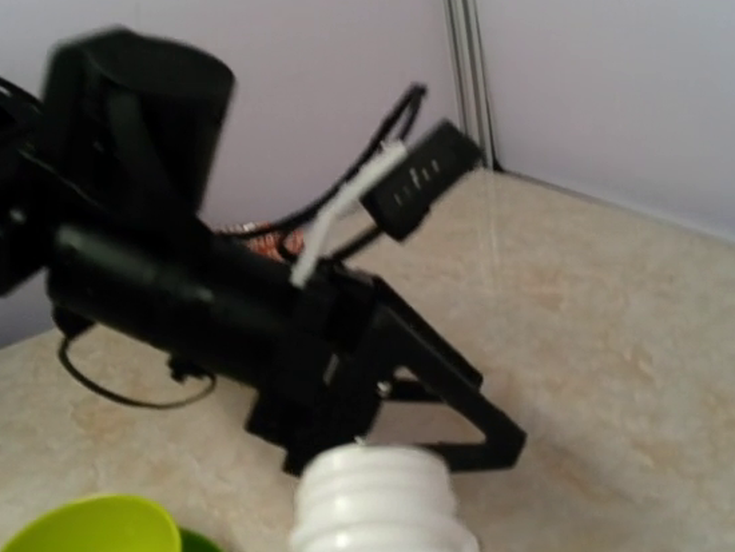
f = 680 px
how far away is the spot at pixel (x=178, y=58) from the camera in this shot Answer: 0.251 meters
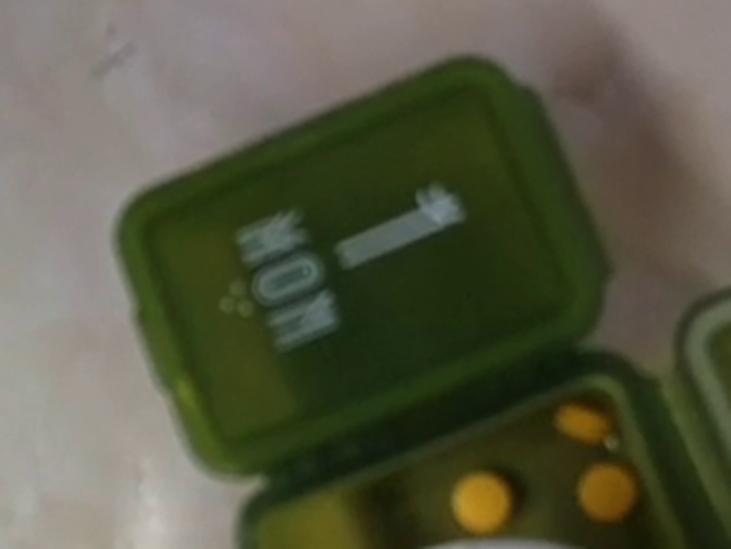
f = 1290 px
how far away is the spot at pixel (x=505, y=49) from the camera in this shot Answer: 0.142 meters
